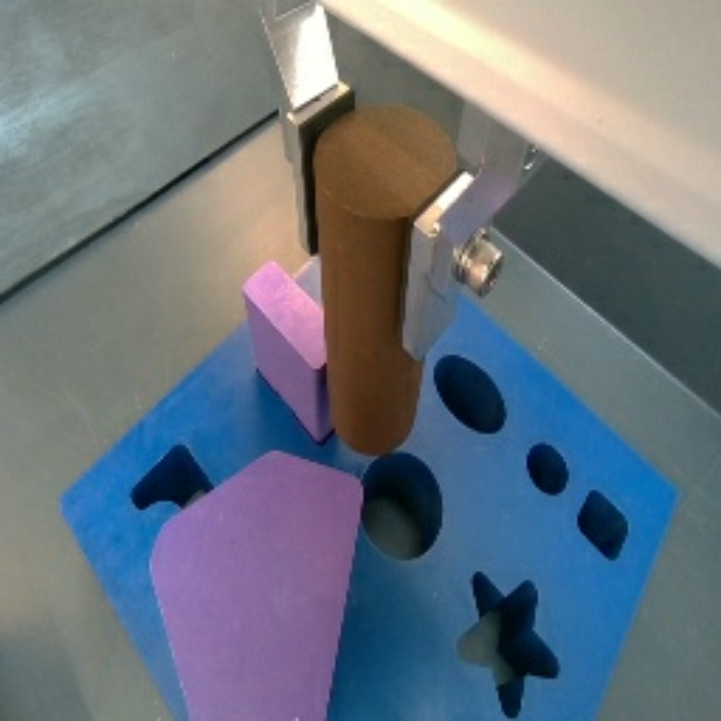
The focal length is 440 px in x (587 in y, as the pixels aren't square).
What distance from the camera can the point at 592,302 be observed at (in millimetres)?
354

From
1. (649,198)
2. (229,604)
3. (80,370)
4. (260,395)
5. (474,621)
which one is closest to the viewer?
(649,198)

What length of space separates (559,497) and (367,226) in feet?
0.576

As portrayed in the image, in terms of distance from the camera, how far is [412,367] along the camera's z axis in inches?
6.19

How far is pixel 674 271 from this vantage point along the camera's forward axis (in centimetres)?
30.7

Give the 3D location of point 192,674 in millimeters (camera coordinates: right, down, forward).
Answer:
(-36, 53, 98)

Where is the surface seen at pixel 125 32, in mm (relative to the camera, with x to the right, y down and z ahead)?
(-188, -204, 360)

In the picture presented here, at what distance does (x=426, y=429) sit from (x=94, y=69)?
338 millimetres

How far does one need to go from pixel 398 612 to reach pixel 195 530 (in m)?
0.122

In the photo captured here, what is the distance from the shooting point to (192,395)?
242 mm

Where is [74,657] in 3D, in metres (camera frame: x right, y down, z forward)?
(-0.147, 0.118, 0.230)

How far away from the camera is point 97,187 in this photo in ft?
1.150

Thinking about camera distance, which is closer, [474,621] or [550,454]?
[474,621]

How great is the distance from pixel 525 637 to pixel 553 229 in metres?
0.244

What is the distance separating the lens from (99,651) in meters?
0.231

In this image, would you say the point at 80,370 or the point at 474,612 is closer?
the point at 474,612

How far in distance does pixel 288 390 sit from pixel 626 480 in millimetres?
186

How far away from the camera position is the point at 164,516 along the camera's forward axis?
0.691ft

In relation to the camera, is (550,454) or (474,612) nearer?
(474,612)

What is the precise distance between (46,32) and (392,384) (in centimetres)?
35.9

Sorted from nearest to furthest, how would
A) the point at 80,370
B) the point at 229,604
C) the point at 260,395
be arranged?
the point at 229,604 < the point at 260,395 < the point at 80,370

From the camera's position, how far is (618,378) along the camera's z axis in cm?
32.7

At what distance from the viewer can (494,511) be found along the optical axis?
8.87 inches
